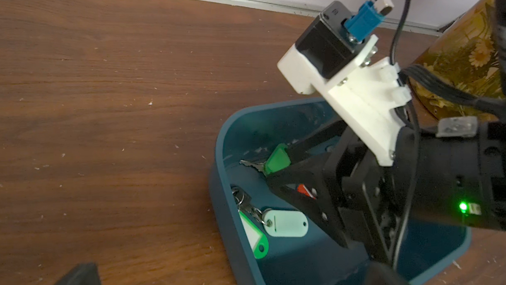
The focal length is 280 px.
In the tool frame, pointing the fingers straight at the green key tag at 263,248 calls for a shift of 0.033 metres right and 0.130 metres down.
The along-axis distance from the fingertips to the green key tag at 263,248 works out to 0.110 metres.
